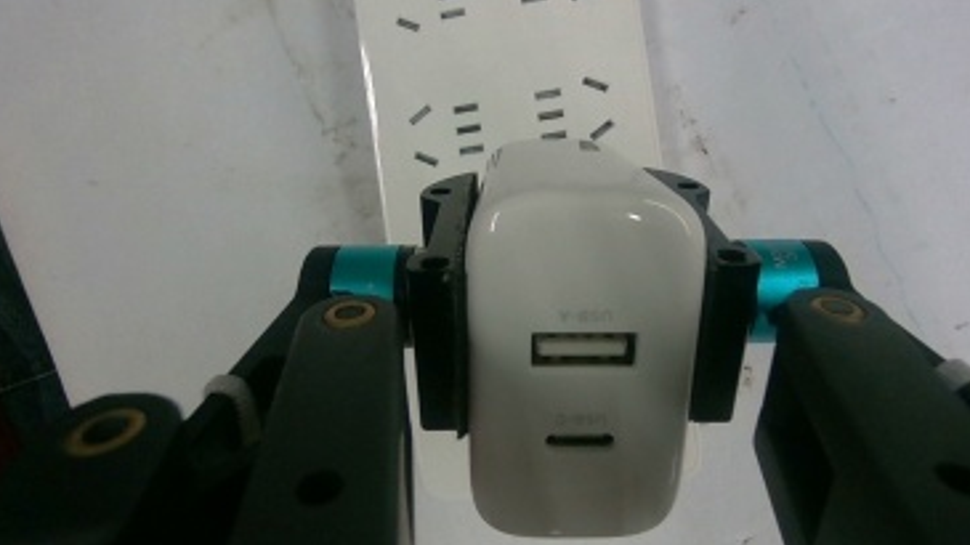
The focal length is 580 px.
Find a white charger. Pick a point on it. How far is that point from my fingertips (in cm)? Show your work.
Where the fingertips would meet: at (557, 285), depth ≈ 11.2 cm
White charger: at (585, 243), depth ≈ 8.0 cm
Forward = object depth − fingertip depth = 8.0 − 11.2 = -3.2 cm
Right of the fingertips ≈ 0.1 cm
Down from the fingertips ≈ -0.8 cm
Total distance = √(forward² + right² + down²) = √((-3.2)² + 0.1² + (-0.8)²) = 3.3 cm
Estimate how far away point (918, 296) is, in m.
0.186
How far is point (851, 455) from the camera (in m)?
0.057
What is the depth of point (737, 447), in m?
0.194
